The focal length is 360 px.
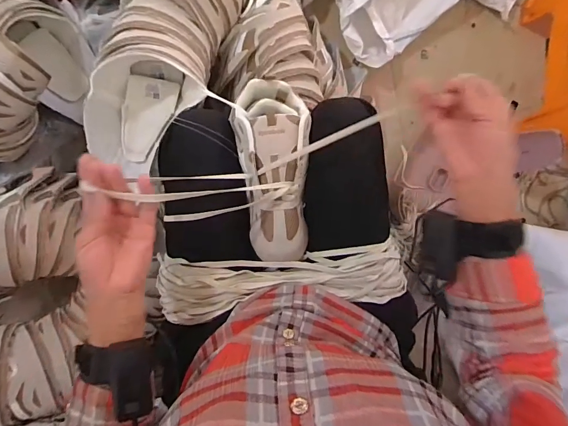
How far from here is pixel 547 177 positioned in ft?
3.075

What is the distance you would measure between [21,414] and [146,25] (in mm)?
614

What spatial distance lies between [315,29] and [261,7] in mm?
213

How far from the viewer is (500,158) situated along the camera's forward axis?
34.1cm

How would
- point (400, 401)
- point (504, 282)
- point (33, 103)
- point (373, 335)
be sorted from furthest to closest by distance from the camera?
1. point (33, 103)
2. point (373, 335)
3. point (504, 282)
4. point (400, 401)

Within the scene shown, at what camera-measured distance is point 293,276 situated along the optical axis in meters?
0.498

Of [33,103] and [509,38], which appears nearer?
[33,103]

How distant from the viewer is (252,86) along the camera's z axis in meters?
0.509

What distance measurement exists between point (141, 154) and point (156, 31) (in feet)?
0.610

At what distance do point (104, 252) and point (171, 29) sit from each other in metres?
0.353

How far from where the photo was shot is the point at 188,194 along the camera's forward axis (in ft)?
1.298

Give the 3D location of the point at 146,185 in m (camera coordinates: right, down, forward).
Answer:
(-0.142, -0.028, 0.371)

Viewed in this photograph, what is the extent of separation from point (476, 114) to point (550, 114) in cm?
59.0

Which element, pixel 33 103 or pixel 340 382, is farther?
pixel 33 103

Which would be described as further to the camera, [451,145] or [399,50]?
[399,50]

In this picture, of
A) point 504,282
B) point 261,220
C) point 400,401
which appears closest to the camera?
point 400,401

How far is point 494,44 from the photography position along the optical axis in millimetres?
909

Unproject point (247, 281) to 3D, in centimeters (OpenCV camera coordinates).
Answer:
(-5.1, 9.3, 49.2)

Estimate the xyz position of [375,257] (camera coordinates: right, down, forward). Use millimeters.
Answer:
(123, 60, 483)

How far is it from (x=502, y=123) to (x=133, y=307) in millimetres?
401

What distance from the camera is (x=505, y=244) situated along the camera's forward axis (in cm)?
34.2

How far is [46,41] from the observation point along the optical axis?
761mm

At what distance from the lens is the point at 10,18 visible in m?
0.662
